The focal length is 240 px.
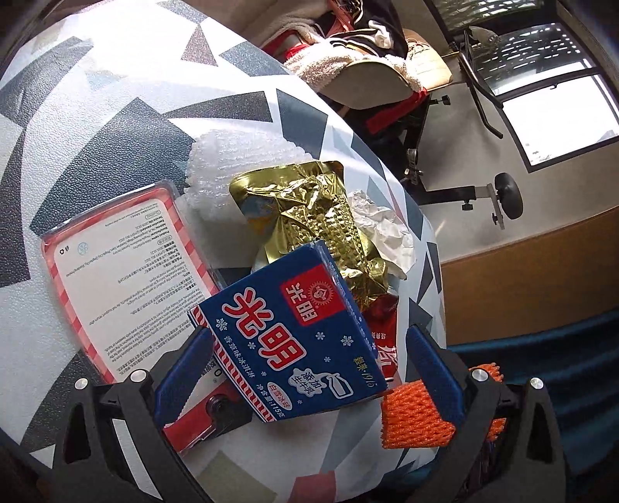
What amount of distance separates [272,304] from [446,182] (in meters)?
1.33

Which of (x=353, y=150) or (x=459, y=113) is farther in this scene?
(x=459, y=113)

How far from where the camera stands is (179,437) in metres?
0.10

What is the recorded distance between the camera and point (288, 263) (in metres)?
0.10

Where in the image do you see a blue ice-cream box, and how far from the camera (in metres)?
(293, 341), 0.107 metres

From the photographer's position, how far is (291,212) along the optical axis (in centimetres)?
15.8

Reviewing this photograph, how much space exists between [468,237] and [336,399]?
127.1cm

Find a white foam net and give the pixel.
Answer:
(231, 170)

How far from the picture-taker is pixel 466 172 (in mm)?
1006

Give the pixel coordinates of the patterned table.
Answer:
[96, 128]

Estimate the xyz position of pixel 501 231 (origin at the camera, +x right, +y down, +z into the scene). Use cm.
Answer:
(94.7, -12.4, 87.9)

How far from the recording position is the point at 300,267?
0.330ft

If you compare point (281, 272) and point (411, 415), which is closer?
point (281, 272)

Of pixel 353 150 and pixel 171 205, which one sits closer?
pixel 171 205

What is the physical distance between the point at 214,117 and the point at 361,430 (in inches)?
15.01

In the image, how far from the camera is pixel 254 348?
4.41 inches

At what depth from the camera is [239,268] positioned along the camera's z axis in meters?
0.18

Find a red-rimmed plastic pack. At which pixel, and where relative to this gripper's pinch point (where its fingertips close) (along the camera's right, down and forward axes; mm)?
(115, 279), offset (-113, -22, -24)

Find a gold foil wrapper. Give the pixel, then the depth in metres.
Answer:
[309,216], 0.166 metres

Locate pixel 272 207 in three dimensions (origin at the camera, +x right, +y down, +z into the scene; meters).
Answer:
(-0.023, -0.032, 0.152)

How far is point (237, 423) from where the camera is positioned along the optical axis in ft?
0.46

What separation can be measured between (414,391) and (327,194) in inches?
6.87

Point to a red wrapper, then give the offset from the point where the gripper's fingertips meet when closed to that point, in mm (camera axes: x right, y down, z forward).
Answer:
(382, 321), offset (77, 31, 100)
